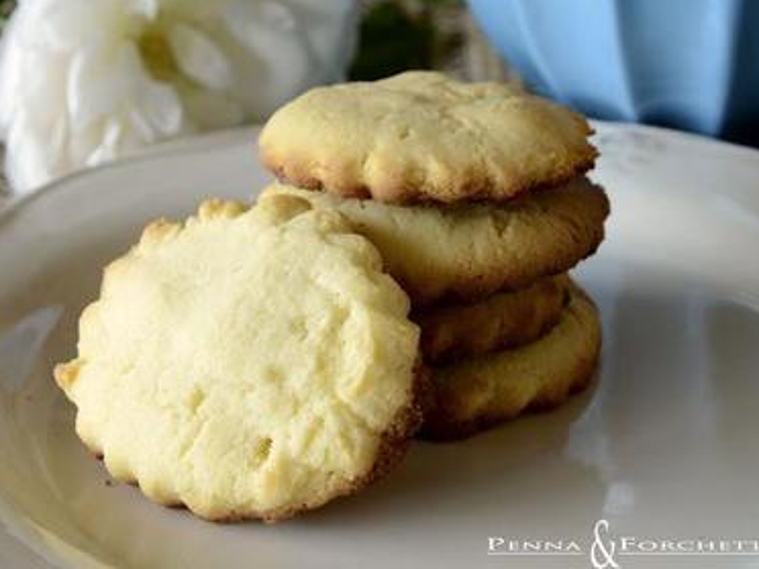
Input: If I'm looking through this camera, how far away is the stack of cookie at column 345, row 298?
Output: 39.9 cm.
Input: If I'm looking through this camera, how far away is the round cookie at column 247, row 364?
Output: 39.5 cm.
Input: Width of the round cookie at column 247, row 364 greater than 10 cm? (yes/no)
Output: No.
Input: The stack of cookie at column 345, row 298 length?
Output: 10.4 cm.
